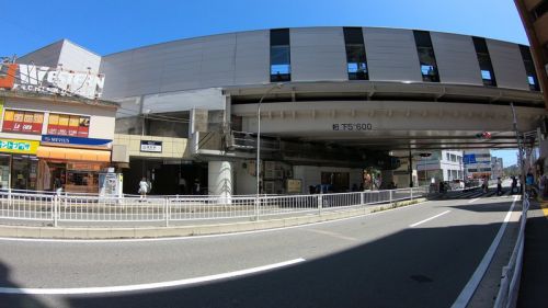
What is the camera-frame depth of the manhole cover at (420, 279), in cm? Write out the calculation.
Edge pixels: (410, 278), (431, 278)
True size across the line of sight ≈ 34.9 cm
Apparent size = 431 − 410 = 21 px
Focal length ≈ 380 px
Distance from the camera = focal length × true size / apparent size = 380 × 34.9 / 21 = 631.5 cm
